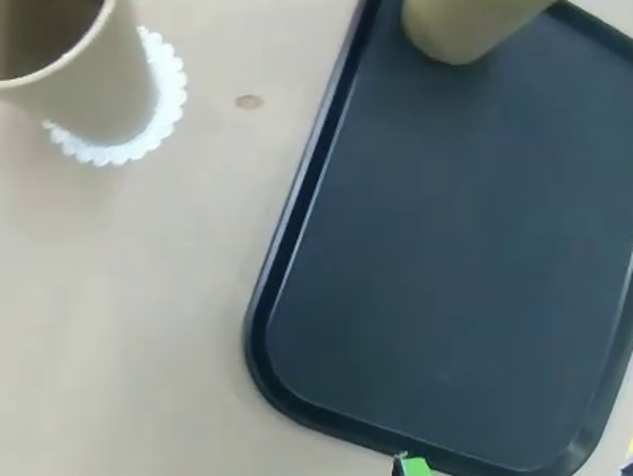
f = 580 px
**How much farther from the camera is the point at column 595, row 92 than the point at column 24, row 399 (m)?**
0.059

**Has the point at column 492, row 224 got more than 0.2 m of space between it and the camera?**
Yep.

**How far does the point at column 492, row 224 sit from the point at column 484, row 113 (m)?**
0.075

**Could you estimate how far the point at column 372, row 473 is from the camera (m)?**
0.350

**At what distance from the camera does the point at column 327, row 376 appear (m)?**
0.348

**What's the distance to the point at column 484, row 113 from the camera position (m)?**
0.374

